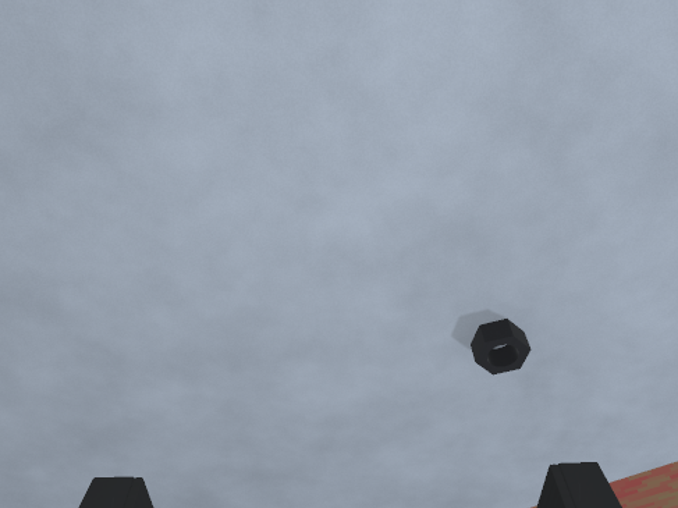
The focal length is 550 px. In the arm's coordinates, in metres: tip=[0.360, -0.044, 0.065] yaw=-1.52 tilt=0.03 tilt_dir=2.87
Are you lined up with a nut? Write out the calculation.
Nut: at (504, 354)
Spot straight below the gripper: (344, 168)
Error right in the picture ≈ 0.086 m
Error up in the picture ≈ -0.110 m
Picture right, in the arm's axes = (cos(yaw), sin(yaw)) = (cos(-1.52), sin(-1.52)) = (0.051, -0.999)
Picture up, in the arm's axes = (-sin(yaw), cos(yaw)) = (0.999, 0.051)
Move = error right × picture right + error up × picture up = 0.086 × (0.051, -0.999) + (-0.110) × (0.999, 0.051) = (-0.106, -0.092) m
New position = tip + move = (0.360, -0.044) + (-0.106, -0.092) = (0.254, -0.136) m
Length of the move = √((-0.106)² + (-0.092)²) = 0.140 m
Lined up (within 0.02 m)? 0.140 ≥ 0.02, so no
